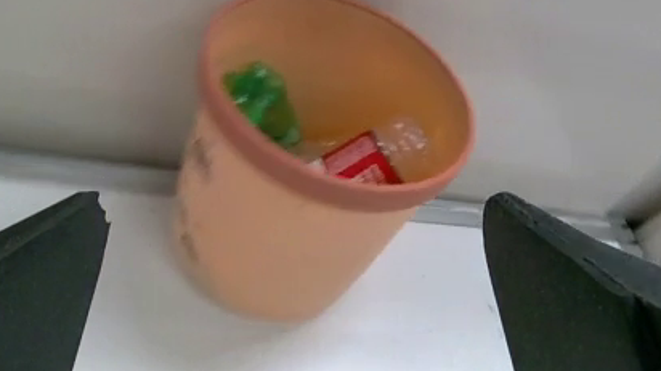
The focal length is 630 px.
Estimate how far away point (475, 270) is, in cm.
77.1
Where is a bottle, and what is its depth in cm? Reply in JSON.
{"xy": [389, 154], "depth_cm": 55.4}
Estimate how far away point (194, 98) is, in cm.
66.5
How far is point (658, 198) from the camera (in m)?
0.94
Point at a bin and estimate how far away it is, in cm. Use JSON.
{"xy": [275, 235], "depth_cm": 50.6}
